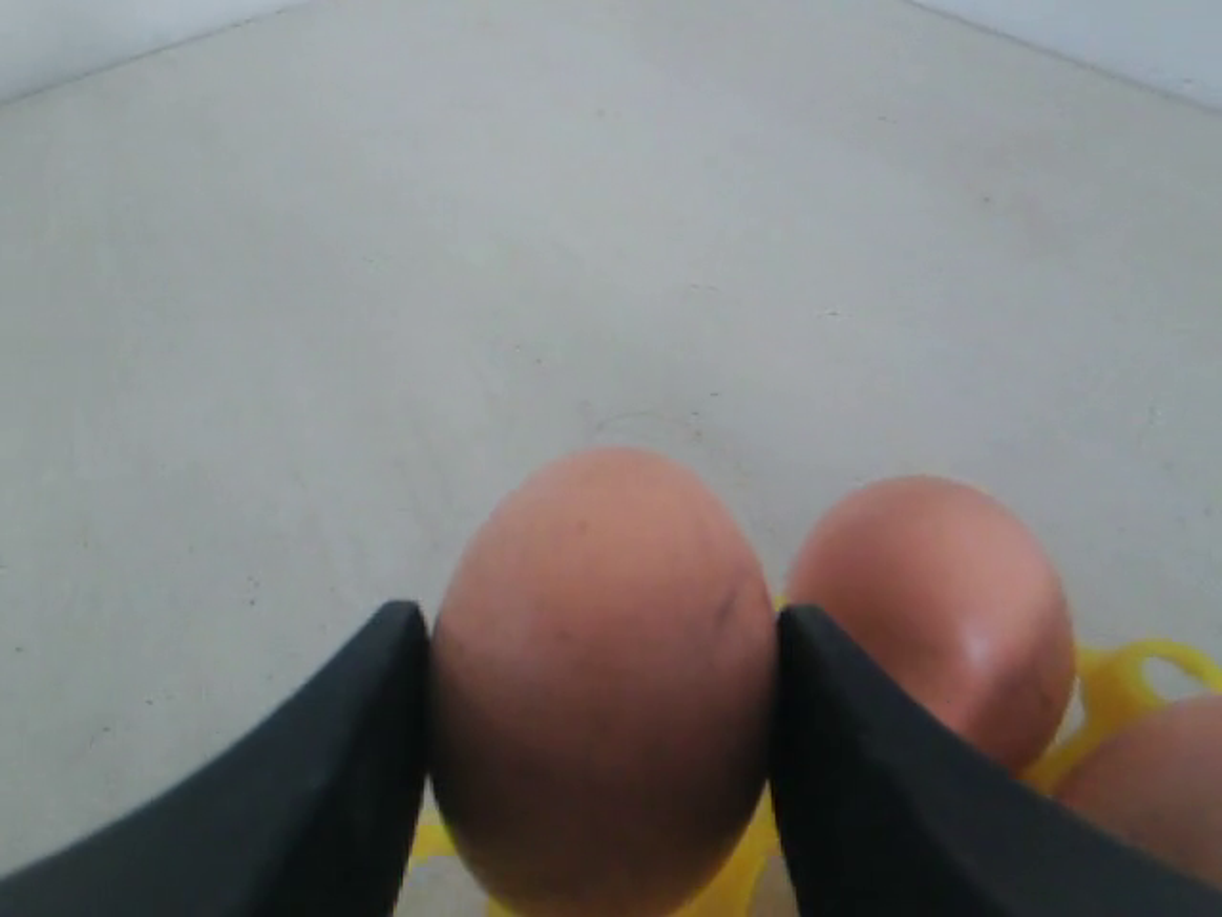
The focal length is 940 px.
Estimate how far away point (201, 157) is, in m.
0.43
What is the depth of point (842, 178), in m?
0.35
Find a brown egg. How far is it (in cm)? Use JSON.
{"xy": [604, 640], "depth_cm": 9.8}
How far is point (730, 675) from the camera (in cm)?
10.1
